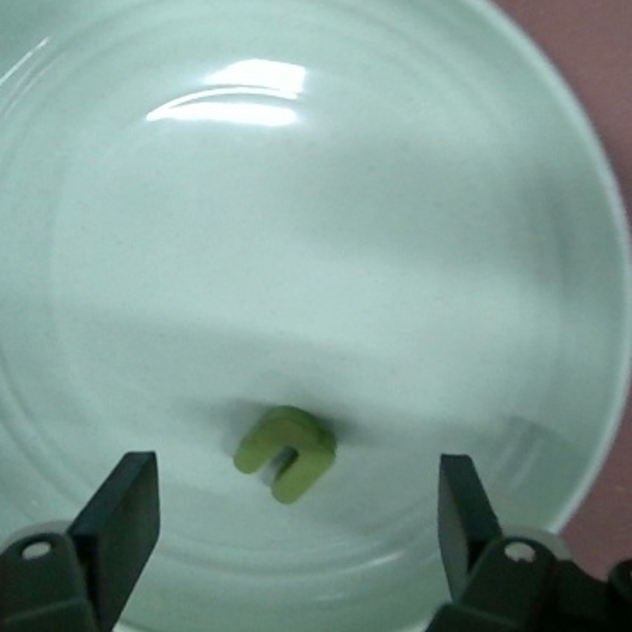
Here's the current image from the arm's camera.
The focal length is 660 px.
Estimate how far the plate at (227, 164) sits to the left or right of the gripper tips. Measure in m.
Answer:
0.020 to the left
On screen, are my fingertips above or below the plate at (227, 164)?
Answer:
below
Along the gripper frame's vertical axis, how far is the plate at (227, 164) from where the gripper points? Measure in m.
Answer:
0.085 up
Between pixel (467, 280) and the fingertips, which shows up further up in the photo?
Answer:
pixel (467, 280)
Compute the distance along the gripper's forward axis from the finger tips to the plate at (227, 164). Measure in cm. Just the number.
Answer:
2.4
